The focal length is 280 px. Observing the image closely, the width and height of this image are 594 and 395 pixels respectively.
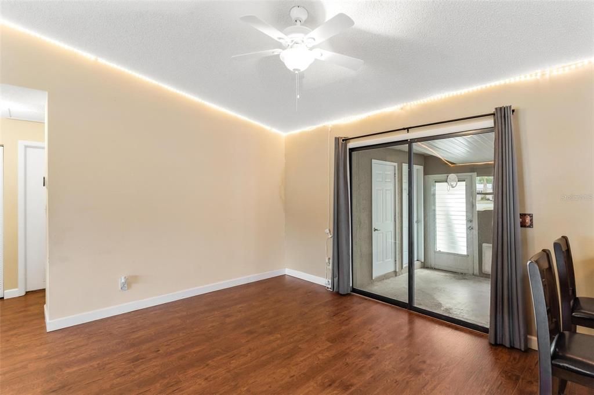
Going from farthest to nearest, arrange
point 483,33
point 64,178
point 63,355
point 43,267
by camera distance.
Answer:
1. point 43,267
2. point 64,178
3. point 63,355
4. point 483,33

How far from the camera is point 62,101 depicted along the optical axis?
3059 millimetres

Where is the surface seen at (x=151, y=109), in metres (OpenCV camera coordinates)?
(-1.92, -1.16, 3.67)

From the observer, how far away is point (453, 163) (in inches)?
132

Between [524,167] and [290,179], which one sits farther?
[290,179]

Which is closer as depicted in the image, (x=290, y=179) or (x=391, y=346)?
(x=391, y=346)

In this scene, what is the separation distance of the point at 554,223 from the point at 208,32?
11.8ft

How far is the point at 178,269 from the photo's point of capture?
393 cm

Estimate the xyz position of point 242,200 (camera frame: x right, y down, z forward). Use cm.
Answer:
(-91, 5, 466)

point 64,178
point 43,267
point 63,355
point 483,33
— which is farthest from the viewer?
point 43,267

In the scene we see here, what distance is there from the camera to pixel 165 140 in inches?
150

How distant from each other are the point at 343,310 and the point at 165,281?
2423 mm

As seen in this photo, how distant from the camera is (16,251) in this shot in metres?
3.99

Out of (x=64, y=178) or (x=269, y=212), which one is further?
(x=269, y=212)

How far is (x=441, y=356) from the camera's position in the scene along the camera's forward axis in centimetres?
250

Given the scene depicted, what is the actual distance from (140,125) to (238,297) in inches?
106

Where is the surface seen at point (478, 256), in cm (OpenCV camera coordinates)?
(208, 68, 320)

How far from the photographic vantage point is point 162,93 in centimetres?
375

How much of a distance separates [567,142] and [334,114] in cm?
258

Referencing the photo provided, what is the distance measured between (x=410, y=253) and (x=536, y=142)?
177cm

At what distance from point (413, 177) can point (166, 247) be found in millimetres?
3430

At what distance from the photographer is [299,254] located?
16.5ft

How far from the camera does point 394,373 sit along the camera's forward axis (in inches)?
89.2
